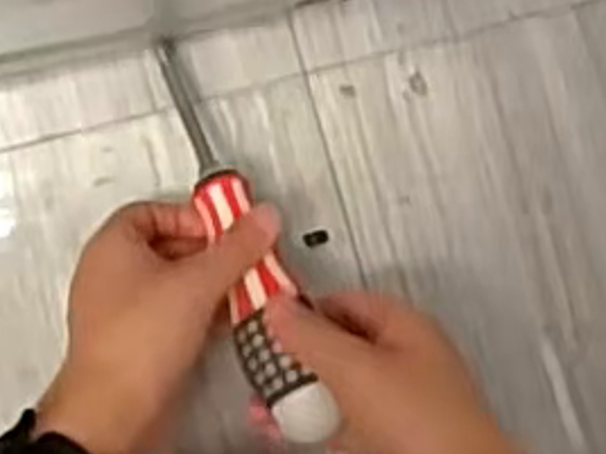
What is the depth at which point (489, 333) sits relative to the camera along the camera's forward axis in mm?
598

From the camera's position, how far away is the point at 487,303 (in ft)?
1.964

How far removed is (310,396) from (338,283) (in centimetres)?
10.8

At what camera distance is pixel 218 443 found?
1.911ft

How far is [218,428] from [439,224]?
134 mm

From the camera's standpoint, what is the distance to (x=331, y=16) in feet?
1.987

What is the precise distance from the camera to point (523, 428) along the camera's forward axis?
59.7cm

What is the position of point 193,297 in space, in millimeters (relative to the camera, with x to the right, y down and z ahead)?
(-40, 25, 480)

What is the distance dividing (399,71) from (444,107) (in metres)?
0.027

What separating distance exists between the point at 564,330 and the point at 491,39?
137 mm

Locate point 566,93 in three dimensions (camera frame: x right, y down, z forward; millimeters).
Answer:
(121, -62, 612)

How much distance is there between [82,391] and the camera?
446 millimetres

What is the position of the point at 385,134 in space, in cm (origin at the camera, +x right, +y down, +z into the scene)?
(3.8, -4.2, 60.4)

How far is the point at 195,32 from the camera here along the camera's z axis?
1.956 ft

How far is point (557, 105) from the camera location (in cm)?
61.0

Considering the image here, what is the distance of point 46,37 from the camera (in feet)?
1.895
